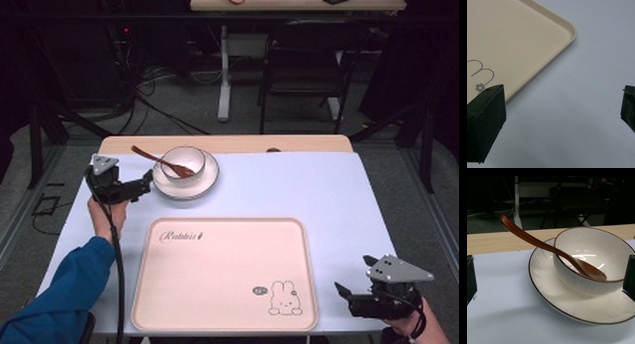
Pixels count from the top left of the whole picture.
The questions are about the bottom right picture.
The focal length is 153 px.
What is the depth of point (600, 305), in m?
0.220
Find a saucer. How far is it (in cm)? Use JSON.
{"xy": [565, 302], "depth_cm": 22.0}
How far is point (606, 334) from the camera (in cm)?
19.8
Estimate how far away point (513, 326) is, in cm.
19.7
